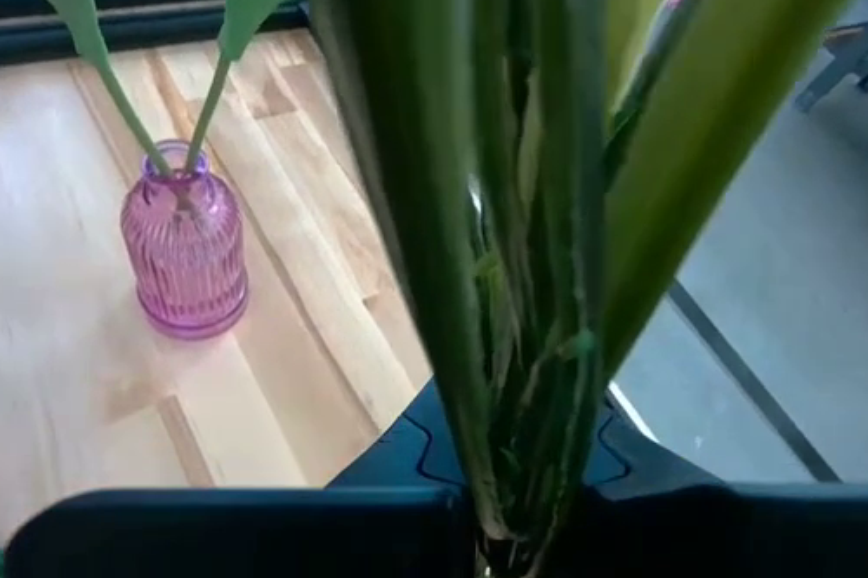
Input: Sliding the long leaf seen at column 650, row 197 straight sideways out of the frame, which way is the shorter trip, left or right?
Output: right
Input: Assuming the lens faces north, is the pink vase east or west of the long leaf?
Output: west
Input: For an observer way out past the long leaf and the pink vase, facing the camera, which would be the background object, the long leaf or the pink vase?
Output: the long leaf
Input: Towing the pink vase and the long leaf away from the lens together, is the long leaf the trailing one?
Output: yes
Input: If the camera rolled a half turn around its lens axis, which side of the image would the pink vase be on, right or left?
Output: right
